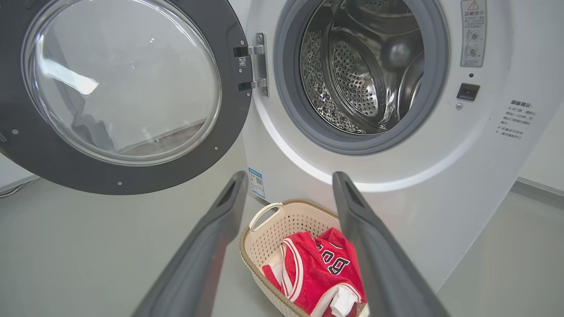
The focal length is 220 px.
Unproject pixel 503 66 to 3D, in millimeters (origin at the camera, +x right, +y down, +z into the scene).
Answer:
(268, -132, 242)

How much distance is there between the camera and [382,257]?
6.7 centimetres

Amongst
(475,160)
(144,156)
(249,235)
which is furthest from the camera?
(249,235)

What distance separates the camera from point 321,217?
54.7 cm

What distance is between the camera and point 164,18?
1.107 feet

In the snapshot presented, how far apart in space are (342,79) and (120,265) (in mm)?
824

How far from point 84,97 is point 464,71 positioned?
549 millimetres

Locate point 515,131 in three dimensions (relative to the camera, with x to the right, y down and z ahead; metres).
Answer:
(0.297, -0.056, 0.256)

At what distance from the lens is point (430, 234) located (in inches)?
15.66

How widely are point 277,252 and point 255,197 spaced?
257 mm

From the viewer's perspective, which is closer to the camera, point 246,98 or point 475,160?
point 475,160

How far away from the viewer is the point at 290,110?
19.99 inches

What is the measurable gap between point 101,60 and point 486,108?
0.55m

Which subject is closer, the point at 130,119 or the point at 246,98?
the point at 130,119

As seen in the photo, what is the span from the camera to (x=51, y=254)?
0.61 metres

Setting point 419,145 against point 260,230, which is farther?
point 260,230

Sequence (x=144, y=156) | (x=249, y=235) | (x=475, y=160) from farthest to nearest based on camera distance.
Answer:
1. (x=249, y=235)
2. (x=144, y=156)
3. (x=475, y=160)

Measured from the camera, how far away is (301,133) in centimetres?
51.0

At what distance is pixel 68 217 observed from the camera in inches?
29.39

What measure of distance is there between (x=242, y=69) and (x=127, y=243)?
2.010 ft

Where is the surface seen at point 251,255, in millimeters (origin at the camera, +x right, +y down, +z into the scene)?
(-71, 190, 512)

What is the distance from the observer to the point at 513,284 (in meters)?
0.51

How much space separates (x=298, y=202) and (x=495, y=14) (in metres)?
0.48
